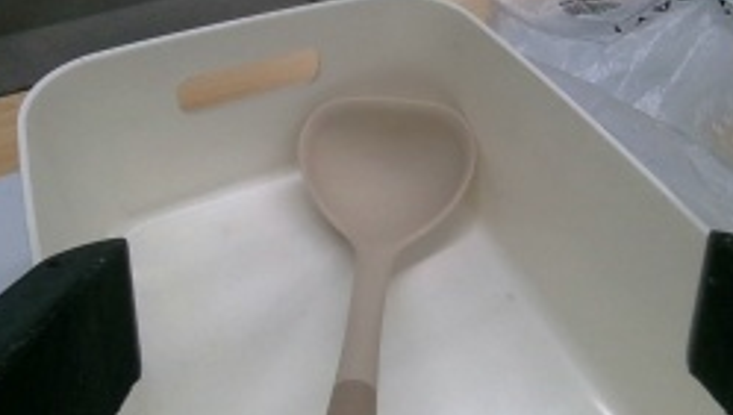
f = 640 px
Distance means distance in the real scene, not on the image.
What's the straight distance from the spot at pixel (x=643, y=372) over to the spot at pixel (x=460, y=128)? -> 13.8 cm
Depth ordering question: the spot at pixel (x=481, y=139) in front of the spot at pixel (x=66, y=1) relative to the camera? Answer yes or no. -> yes
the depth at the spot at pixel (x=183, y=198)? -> 32.4 cm
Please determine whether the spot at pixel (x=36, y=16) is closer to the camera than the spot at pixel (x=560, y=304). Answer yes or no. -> no
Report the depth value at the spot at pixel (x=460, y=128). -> 31.7 cm
